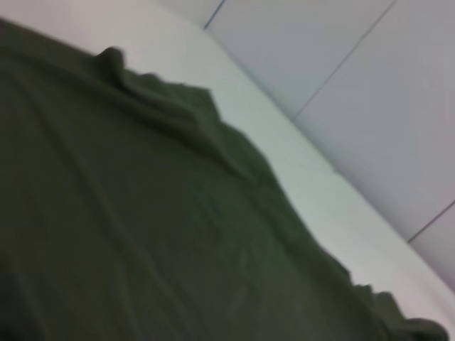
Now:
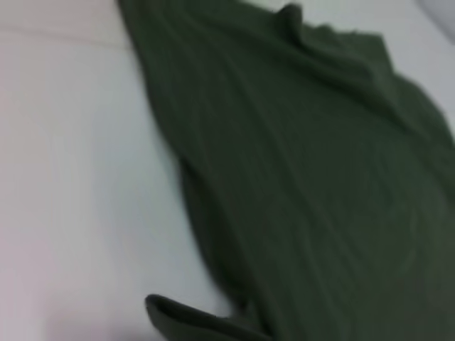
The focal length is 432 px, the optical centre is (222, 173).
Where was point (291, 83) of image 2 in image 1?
[112, 125]
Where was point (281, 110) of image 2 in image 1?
[100, 151]
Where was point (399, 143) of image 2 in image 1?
[227, 186]
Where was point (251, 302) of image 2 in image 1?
out of view
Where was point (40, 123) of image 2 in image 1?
out of view
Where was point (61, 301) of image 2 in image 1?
out of view
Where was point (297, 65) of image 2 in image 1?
[120, 108]
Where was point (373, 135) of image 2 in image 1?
[202, 178]
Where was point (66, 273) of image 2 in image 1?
out of view
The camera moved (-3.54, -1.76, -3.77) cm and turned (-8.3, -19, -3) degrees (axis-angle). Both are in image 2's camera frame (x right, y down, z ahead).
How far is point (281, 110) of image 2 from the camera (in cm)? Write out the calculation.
In image 1: (100, 151)
Lens distortion: small
With the camera's turn undone = (100, 151) rotated by (8.3, 19, 3) degrees = (249, 86)
Shift in x = 249 − 281 = -32 px
Pixels from centre = 249 − 222 = 27 px
Depth = (focal length × move right − pixels from centre × move ahead) / shift = (432 × (-3.54) − 27 × (-3.77)) / (-32) = (-1529.28 − (-101.79)) / (-32) = -1427.49 / (-32) = 44.6 cm
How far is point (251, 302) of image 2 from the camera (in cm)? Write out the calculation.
In image 1: out of view, so can't triangulate
Depth by eye ≈ 27.2 cm
